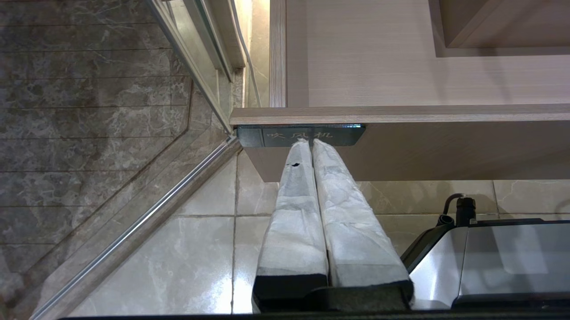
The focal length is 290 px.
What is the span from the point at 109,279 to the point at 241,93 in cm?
48.3

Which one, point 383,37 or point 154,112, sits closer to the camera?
point 383,37

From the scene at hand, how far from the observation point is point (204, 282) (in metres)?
0.589

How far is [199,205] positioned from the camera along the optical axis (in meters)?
0.631

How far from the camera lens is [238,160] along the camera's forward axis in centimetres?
66.2

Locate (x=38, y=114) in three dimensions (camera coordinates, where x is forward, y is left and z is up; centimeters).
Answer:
(67.3, 56.2, 12.2)

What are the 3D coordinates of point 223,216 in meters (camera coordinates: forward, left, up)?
(0.625, 0.125, -0.108)

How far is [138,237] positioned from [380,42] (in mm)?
578

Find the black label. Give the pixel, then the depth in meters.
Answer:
(271, 135), 0.217 meters

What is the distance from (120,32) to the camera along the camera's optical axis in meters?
0.729

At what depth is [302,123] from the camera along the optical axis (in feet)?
0.653

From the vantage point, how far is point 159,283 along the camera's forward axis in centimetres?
58.7

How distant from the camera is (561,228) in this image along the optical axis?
383 mm

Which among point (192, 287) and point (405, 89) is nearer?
point (405, 89)

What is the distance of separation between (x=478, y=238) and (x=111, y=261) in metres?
0.641

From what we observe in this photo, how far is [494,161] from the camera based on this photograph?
11.68 inches

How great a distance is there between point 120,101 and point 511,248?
31.24 inches

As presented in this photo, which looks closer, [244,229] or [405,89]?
[405,89]
